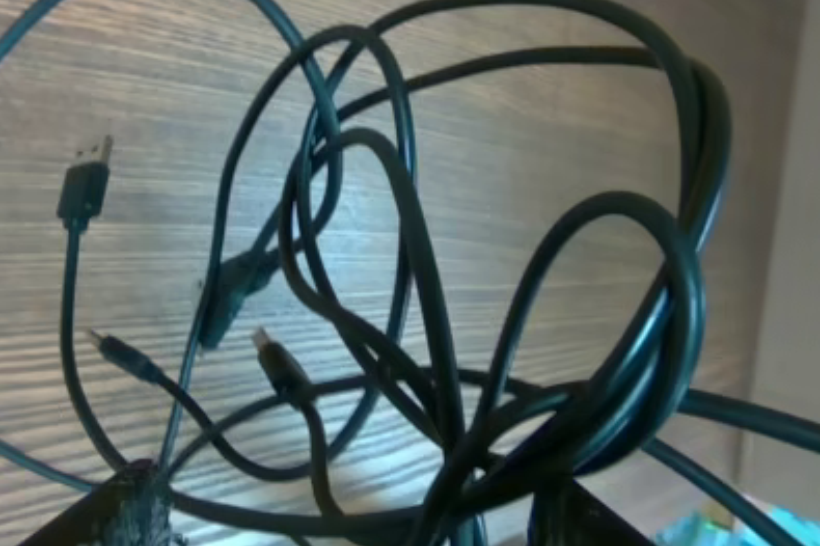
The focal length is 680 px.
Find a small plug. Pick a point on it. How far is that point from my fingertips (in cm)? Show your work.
Where the fingertips would meet: pixel (352, 499), depth ≈ 9.5 cm
Small plug: pixel (88, 175), depth ≈ 28.3 cm
Ahead = object depth - fingertip depth = 28.3 - 9.5 = 18.8 cm
Right of the fingertips ≈ -11.3 cm
Down from the fingertips ≈ -7.0 cm
Straight-line distance = sqrt(ahead^2 + right^2 + down^2) = sqrt(18.8^2 + (-11.3)^2 + (-7.0)^2) = 23.0 cm
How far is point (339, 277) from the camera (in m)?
0.380
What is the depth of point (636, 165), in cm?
57.1
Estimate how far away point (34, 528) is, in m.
0.289
